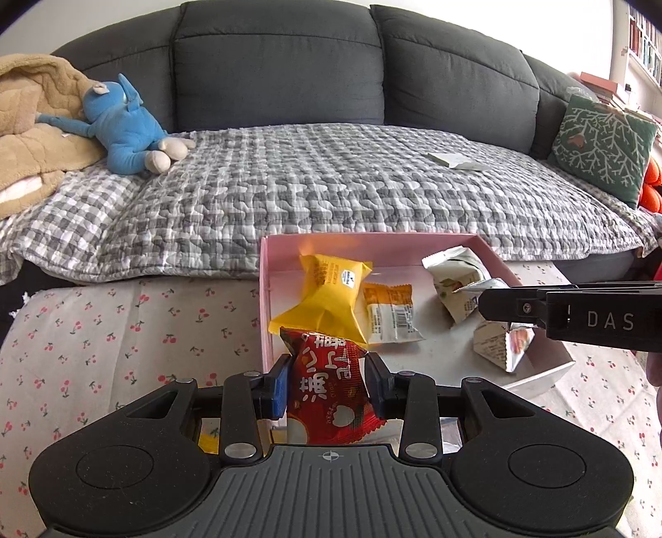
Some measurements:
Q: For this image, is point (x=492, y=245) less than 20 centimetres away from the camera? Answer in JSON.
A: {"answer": false}
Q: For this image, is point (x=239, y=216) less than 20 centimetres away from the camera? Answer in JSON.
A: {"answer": false}
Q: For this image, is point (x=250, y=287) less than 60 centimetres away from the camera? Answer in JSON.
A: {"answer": true}
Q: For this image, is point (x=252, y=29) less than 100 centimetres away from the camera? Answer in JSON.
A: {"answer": true}
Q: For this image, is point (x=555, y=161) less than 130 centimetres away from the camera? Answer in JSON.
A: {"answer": true}
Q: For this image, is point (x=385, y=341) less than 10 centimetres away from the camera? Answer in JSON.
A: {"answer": false}
